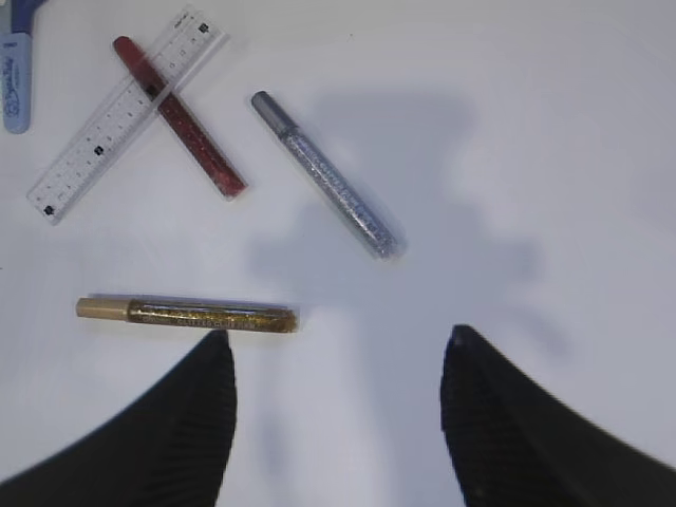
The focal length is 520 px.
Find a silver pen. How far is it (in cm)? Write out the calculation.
Position in the image: (329, 175)
Edge pixels: (255, 94), (393, 256)
Span in the image = √((393 - 255)² + (256 - 94)²) = 213 px
Real span ≈ 13.0 cm
Depth = focal length · real span / span in the image = 520 · 13.0 / 213 = 31.7 cm
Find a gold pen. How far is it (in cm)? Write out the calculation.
Position in the image: (186, 314)
Edge pixels: (76, 304), (296, 320)
Span in the image = √((296 - 76)² + (320 - 304)²) = 221 px
Real span ≈ 13.0 cm
Depth = focal length · real span / span in the image = 520 · 13.0 / 221 = 30.6 cm
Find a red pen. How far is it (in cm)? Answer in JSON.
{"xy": [180, 117], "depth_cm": 32.0}
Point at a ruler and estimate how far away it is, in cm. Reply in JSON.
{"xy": [127, 111], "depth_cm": 32.7}
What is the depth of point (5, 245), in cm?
32.9
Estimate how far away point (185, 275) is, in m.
0.315
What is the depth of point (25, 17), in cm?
35.0
